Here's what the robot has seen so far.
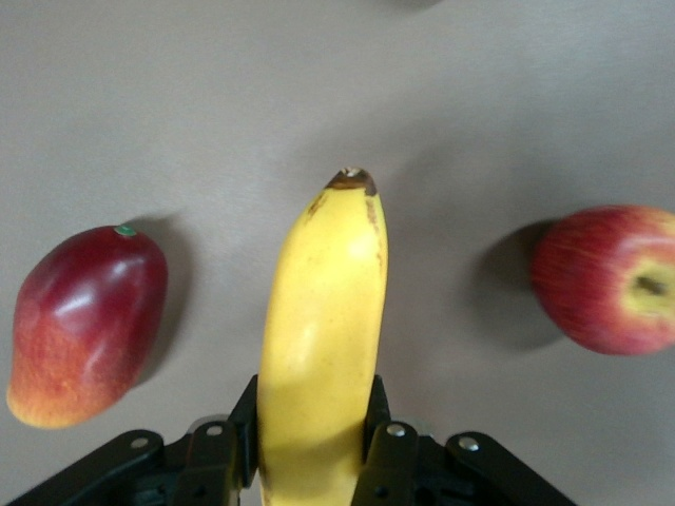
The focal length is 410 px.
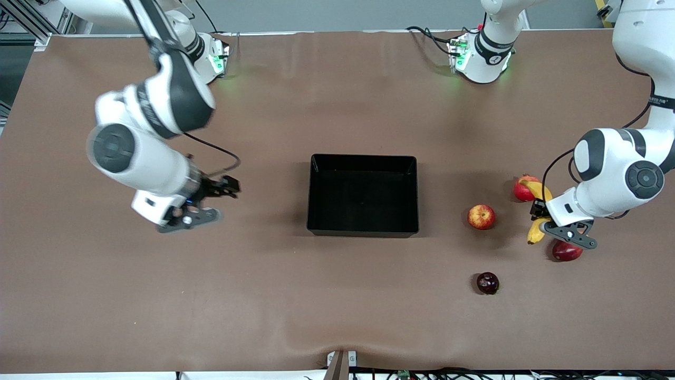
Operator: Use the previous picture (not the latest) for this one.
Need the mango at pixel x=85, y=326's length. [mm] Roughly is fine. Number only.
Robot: 109
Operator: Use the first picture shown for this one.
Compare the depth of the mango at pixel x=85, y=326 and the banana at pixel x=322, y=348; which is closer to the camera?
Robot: banana
